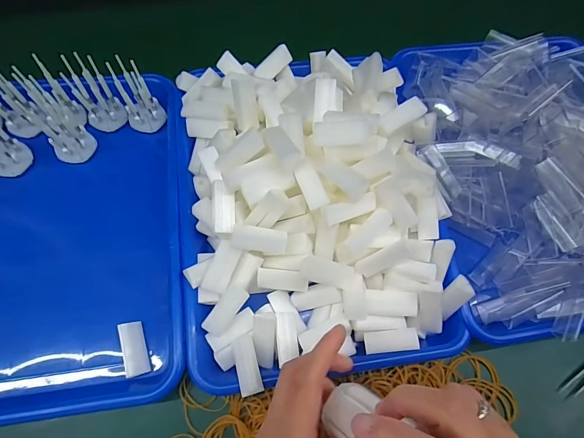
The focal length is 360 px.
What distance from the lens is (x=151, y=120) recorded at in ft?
1.317

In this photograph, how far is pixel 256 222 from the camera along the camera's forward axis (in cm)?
31.2

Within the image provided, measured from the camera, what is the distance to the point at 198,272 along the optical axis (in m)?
0.305

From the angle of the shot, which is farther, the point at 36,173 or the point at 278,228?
the point at 36,173

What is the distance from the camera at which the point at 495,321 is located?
12.14 inches

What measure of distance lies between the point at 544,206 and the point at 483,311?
0.109 m

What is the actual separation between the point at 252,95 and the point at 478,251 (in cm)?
27.0

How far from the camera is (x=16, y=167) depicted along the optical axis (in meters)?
0.382

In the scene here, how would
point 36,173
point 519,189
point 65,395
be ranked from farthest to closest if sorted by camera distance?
point 36,173 → point 519,189 → point 65,395

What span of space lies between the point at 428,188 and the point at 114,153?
34.7cm

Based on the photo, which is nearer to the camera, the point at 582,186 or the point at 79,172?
the point at 582,186

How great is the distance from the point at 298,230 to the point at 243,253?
0.051 meters

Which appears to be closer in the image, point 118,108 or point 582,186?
point 582,186

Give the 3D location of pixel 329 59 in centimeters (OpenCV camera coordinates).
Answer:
(4.0, -16.6, 38.5)

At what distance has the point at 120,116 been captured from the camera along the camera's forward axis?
410 mm

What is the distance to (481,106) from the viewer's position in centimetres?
34.0

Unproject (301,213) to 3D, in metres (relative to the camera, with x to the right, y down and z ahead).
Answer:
(0.009, -0.004, 0.304)

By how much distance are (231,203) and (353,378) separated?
186 mm

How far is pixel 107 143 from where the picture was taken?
42.3 cm

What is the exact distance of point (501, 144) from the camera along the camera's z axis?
0.338 m

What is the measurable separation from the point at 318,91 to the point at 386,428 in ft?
0.873

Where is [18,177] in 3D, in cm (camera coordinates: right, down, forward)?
(-28.2, -4.1, 38.7)

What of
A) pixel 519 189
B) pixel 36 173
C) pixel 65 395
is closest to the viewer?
pixel 65 395
